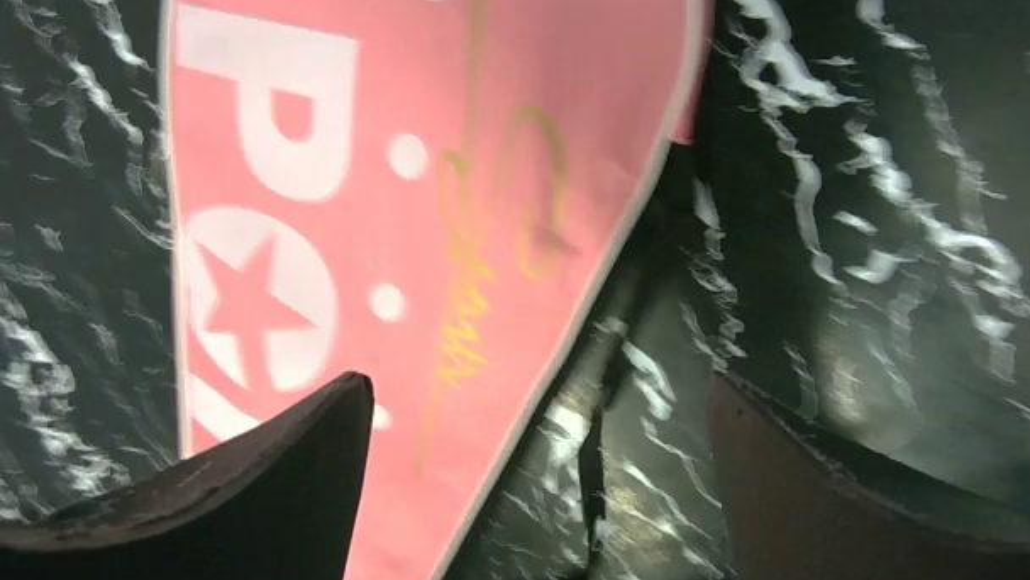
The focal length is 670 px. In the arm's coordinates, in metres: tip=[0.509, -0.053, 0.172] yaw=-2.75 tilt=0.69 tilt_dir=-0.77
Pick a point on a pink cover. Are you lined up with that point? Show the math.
Pink cover: pixel (427, 92)
Going straight down, the gripper lands at: (657, 263)
Error right in the image ≈ -0.098 m
Error up in the image ≈ 0.075 m
Image right, in the arm's axes = (cos(yaw), sin(yaw)) = (cos(-2.75), sin(-2.75)) = (-0.924, -0.382)
Image up, in the arm's axes = (-sin(yaw), cos(yaw)) = (0.382, -0.924)
Move = error right × image right + error up × image up = -0.098 × (-0.924, -0.382) + 0.075 × (0.382, -0.924) = (0.119, -0.032) m
Goal = tip + move = (0.509, -0.053) + (0.119, -0.032) = (0.628, -0.085) m
Distance to move = √(0.119² + (-0.032)²) = 0.123 m
Lined up (within 0.02 m)? 0.123 ≥ 0.02, so no
